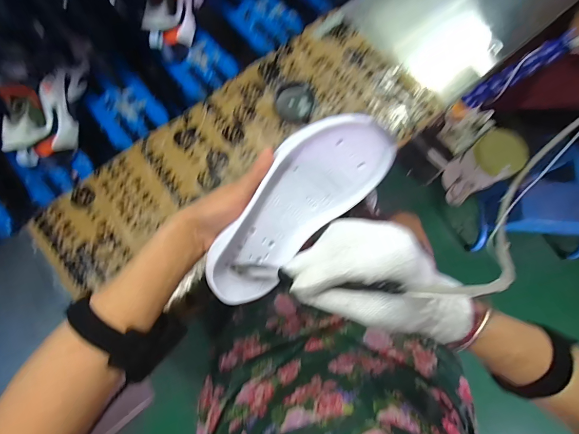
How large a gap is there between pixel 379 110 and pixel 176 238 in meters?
0.347

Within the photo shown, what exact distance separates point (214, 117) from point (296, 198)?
23.2cm

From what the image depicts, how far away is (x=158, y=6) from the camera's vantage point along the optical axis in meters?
0.445

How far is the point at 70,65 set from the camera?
464 mm

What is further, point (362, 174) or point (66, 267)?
point (66, 267)

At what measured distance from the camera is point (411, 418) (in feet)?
1.107

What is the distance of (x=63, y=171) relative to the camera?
0.473 m

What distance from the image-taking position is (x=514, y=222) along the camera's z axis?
39.67 inches

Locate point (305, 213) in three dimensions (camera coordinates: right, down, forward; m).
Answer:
(0.016, -0.004, 0.318)

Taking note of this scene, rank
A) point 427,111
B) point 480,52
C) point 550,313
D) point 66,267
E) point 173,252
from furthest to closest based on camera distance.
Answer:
point 550,313 → point 480,52 → point 427,111 → point 66,267 → point 173,252

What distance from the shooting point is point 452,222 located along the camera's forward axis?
116.6 cm

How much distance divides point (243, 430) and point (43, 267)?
33.5 cm

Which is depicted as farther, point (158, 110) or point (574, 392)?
point (158, 110)

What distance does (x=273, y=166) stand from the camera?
0.285 m

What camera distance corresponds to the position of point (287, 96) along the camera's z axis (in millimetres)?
467

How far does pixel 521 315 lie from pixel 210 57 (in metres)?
1.733

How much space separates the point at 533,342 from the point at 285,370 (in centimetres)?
28.8

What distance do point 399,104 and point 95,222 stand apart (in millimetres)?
469

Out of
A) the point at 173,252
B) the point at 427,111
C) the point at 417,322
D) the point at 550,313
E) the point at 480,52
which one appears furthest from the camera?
the point at 550,313

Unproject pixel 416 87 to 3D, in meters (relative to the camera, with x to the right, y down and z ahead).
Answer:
(0.190, -0.194, 0.472)

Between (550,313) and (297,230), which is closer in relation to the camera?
(297,230)

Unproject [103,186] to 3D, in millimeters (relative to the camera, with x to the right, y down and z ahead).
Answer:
(-260, -43, 438)

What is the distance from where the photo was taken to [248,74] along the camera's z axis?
0.478 meters
